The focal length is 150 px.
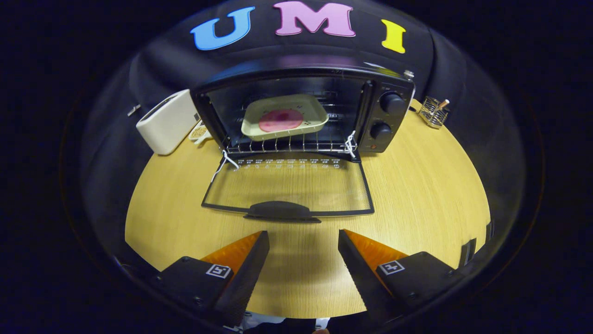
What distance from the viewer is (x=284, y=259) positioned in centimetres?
18.3

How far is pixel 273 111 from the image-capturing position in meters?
0.26

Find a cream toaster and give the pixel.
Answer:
(167, 123)

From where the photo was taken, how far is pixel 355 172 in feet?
0.85

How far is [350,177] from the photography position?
0.25 m

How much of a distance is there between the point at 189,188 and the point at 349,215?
1.033 feet

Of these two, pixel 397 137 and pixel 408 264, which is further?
pixel 397 137

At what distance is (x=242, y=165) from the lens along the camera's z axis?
0.28 m

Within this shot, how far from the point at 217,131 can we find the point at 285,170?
14.7 centimetres

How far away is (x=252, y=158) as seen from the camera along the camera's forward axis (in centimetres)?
28.1

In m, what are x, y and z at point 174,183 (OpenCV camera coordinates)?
(-0.303, 0.028, 0.269)

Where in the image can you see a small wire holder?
(433,112)

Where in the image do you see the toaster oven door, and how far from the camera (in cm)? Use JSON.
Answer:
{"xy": [287, 188], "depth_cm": 24.8}

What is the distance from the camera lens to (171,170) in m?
0.29

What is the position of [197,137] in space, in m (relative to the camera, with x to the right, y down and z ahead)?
(-0.289, -0.116, 0.342)

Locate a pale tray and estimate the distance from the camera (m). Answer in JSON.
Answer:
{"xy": [283, 116], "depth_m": 0.246}

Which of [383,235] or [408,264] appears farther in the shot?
[383,235]

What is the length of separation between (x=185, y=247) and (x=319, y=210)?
267 mm

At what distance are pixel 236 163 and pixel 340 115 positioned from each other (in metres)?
0.24

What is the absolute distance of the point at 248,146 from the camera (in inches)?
9.85

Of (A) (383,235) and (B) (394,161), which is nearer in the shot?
(A) (383,235)

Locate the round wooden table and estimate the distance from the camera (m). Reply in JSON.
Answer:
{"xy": [417, 195], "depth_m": 0.225}
